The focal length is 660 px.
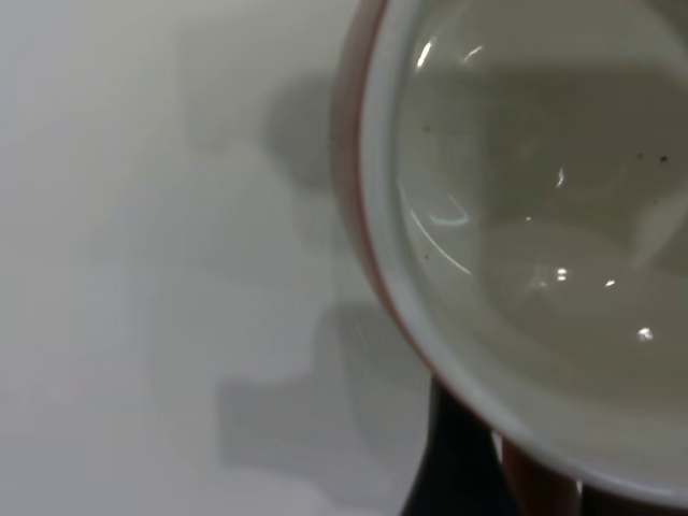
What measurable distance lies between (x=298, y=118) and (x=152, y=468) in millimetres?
112

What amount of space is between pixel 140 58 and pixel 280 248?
0.062m

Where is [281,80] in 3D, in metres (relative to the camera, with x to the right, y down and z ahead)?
(-0.018, -0.049, 0.174)

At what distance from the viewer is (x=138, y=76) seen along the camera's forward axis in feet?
0.577

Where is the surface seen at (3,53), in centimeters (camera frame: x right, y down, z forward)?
(-9.3, -5.7, 17.8)

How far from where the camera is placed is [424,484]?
0.089m

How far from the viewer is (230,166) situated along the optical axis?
0.179 metres

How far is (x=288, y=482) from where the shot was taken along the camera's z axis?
0.195 metres

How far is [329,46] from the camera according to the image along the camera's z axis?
0.561 feet

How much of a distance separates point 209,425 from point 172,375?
0.018m

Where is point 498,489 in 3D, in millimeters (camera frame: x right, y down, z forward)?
(19, 29, 87)

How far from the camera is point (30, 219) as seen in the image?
7.33 inches

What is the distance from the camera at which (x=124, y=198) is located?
18.2 cm

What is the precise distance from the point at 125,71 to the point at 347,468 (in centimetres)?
12.7

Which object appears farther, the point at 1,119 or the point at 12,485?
the point at 12,485

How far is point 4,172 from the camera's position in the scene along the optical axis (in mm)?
184

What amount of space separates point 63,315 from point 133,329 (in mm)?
20

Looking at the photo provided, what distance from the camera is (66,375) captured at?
19.4 cm

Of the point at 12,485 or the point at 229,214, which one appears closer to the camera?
the point at 229,214

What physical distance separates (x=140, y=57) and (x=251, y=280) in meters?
0.066
